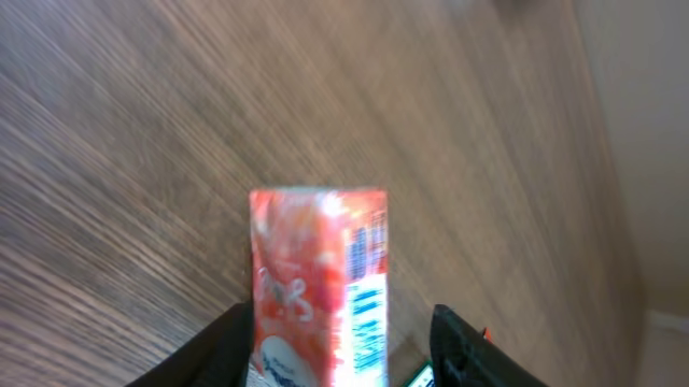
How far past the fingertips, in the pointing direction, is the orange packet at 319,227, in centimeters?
1.3 centimeters
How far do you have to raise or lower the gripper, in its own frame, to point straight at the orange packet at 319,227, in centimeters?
up by 2.2 centimeters
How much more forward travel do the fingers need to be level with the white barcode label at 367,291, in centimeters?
0.9 centimeters
